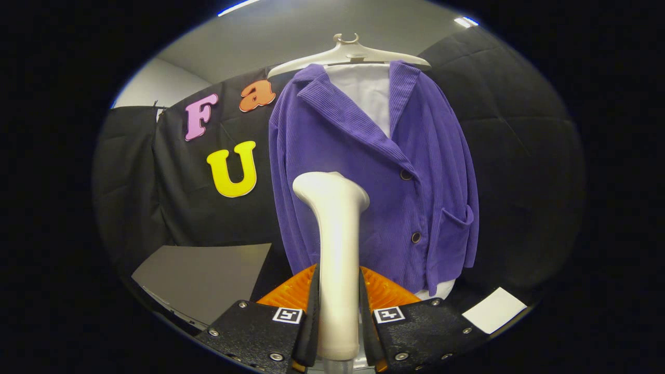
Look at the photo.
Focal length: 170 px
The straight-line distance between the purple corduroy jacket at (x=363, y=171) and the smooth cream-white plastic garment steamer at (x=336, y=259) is 18.1cm.
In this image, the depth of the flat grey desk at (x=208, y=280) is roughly 23.3cm.
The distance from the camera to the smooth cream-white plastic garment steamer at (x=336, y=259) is 11.6cm.
